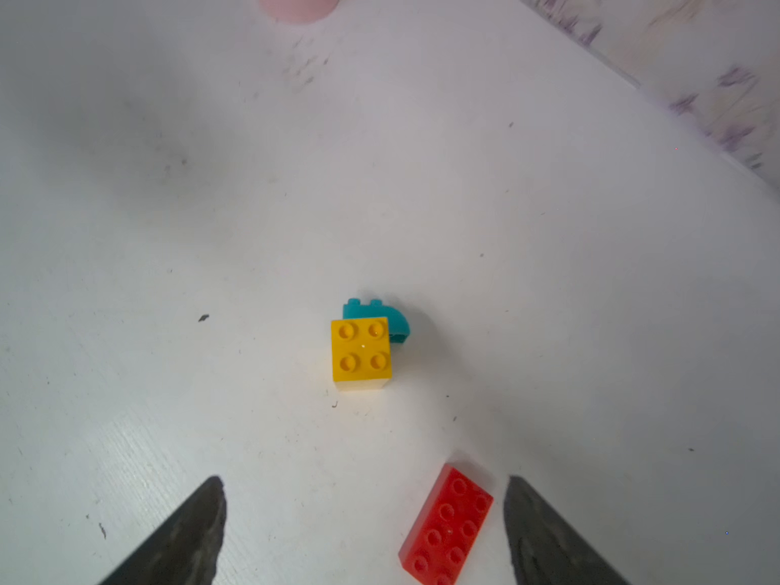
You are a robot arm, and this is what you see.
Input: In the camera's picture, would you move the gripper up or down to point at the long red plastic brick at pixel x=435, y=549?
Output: Down.
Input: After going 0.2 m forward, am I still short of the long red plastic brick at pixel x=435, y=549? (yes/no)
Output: No.
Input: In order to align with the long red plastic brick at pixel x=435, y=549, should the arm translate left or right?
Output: Right.
